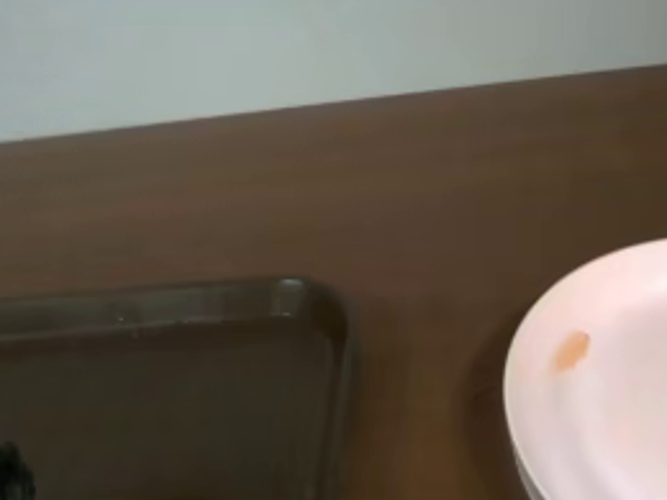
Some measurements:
Question: Next: the point at (x=380, y=83) or the point at (x=468, y=237), which is closer to the camera?
Answer: The point at (x=468, y=237)

Question: Determine whether the point at (x=601, y=216) is located at a distance greater than 1 meter from the camera.
Answer: No

Question: Which is further into the scene, the point at (x=645, y=265) or the point at (x=286, y=73)?
Answer: The point at (x=286, y=73)

Question: i need the depth for the point at (x=583, y=375)
Answer: Approx. 0.32 meters

Question: From the camera, how far is the point at (x=168, y=73)?
Answer: Approx. 0.63 meters

Question: what's the real distance the point at (x=286, y=73) to the point at (x=168, y=73)
Answer: Approx. 0.09 meters

